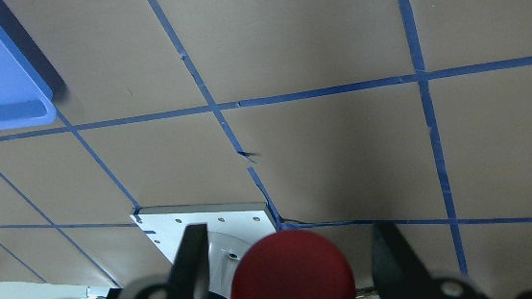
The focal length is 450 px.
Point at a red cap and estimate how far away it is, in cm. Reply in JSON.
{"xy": [294, 273], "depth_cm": 14.1}
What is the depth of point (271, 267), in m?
0.144
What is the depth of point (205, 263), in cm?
14.7
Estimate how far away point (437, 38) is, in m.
0.414
